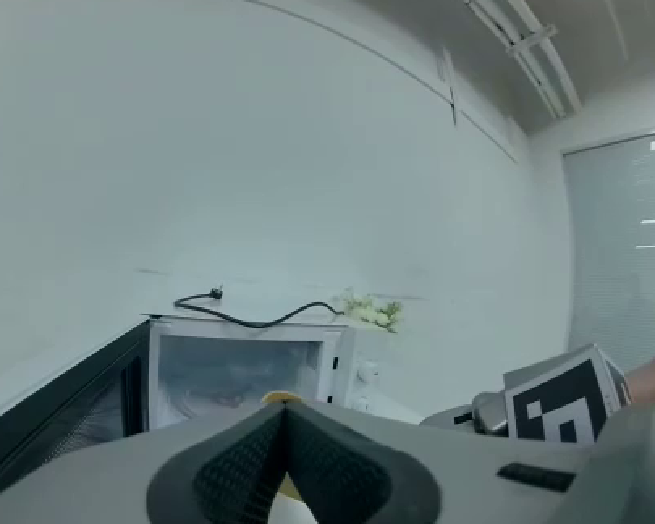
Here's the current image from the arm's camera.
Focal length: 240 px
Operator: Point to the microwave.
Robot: x=238, y=363
